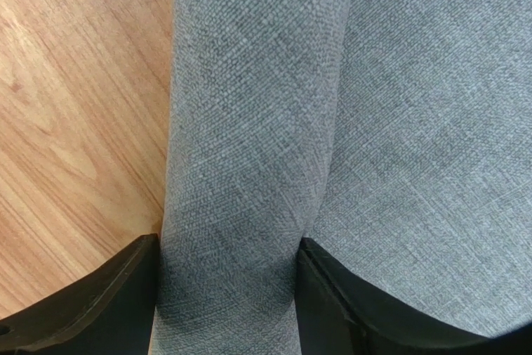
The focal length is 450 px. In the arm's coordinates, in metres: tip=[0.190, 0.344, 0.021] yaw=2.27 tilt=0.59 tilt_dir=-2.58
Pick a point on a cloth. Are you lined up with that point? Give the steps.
Cloth: pixel (424, 90)
Going straight down, the gripper lands at: (222, 248)
Offset right in the image ≈ 0.064 m
Offset up in the image ≈ 0.050 m
Image right, in the arm's axes = (cos(yaw), sin(yaw)) = (cos(2.27), sin(2.27)) = (-0.644, 0.765)
Image up, in the arm's axes = (-sin(yaw), cos(yaw)) = (-0.765, -0.644)
Move = offset right × image right + offset up × image up = 0.064 × (-0.644, 0.765) + 0.050 × (-0.765, -0.644) = (-0.079, 0.017) m
New position = tip + move = (0.190, 0.344) + (-0.079, 0.017) = (0.111, 0.361) m
Distance to move = √((-0.079)² + 0.017²) = 0.081 m
Lined up (within 0.02 m)? 0.081 ≥ 0.02, so no
